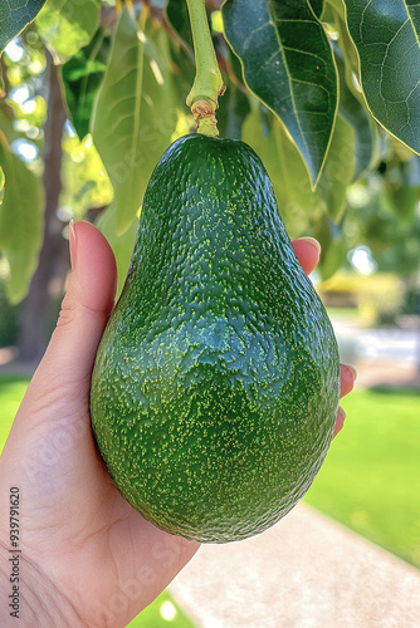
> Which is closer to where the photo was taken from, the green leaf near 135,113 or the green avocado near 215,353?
the green avocado
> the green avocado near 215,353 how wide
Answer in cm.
approximately 9.0 cm
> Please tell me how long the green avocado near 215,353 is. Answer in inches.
approximately 6.0 in
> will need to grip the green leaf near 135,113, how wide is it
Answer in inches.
approximately 1.6 in
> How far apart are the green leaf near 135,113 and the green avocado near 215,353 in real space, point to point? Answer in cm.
approximately 18.4 cm
